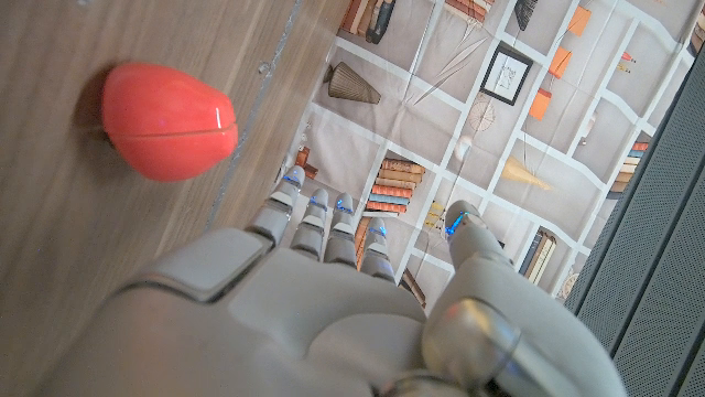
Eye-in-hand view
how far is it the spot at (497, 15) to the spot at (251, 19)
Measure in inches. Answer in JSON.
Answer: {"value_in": 24.0}
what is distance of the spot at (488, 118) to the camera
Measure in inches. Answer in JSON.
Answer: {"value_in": 23.9}
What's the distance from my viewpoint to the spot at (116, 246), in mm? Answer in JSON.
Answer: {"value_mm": 179}
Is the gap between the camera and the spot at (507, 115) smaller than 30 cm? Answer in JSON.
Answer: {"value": false}
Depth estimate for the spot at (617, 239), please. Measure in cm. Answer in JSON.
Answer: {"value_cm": 127.6}
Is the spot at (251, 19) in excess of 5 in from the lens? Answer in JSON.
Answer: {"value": true}
